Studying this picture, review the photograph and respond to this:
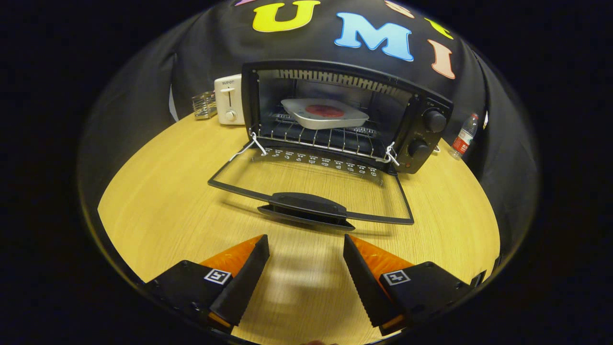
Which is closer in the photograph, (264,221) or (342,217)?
(342,217)

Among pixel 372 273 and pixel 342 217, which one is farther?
pixel 342 217

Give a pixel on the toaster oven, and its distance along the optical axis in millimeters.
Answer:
(429, 135), 190 millimeters

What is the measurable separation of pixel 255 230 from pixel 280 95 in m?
0.336

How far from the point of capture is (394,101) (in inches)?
9.13

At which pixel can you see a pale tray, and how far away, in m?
(325, 120), 0.273 m

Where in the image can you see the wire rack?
(316, 139)

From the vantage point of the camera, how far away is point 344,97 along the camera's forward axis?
1.274 feet

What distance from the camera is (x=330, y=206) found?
0.487 feet

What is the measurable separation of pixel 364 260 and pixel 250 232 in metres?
0.137

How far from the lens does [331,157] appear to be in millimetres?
293

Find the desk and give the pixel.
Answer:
[157,191]

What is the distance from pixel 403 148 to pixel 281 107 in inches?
11.77

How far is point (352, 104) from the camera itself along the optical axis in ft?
1.306

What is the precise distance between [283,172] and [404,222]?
20.2 cm

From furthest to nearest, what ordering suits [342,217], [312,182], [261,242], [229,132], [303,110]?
1. [229,132]
2. [303,110]
3. [312,182]
4. [342,217]
5. [261,242]

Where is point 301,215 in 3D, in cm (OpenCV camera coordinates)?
(-0.9, 4.9, 15.7)

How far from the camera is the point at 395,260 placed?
8.3 cm

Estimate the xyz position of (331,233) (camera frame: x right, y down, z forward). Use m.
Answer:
(0.025, 0.082, 0.176)

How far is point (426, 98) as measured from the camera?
0.149m

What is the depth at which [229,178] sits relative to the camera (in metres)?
0.233
